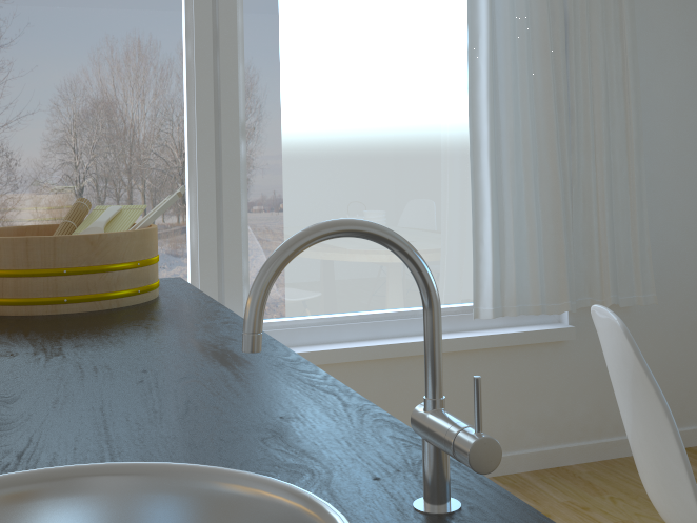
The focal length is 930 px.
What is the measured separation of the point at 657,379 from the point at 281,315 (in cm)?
159

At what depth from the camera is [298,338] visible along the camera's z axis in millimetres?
3410

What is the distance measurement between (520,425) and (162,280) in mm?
2005

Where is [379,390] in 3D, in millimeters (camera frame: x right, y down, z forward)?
(113, 465, 3471)

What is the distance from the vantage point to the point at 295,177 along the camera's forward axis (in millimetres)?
3385

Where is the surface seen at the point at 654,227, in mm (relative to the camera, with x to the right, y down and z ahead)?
(1247, -139, 3819)

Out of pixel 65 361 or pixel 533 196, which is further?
pixel 533 196

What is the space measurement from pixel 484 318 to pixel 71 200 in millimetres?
1540

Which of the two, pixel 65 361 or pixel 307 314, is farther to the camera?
pixel 307 314

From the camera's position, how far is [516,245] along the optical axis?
3.48m

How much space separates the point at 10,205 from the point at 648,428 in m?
2.15

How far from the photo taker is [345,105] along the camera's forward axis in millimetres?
3425

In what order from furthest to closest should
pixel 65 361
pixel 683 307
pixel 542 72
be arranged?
pixel 683 307 > pixel 542 72 > pixel 65 361

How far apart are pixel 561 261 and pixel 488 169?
44 cm

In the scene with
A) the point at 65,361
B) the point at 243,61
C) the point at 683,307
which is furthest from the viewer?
the point at 683,307

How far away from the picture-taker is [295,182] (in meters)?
3.39

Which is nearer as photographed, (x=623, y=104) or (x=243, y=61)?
(x=243, y=61)

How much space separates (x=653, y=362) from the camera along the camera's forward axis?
3.87m

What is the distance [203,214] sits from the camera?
10.7ft

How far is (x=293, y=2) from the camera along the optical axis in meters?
3.32

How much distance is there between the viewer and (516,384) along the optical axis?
366 centimetres

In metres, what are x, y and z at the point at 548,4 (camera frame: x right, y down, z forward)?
(0.76, -0.97, 3.46)

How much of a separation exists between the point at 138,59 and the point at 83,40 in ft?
0.63
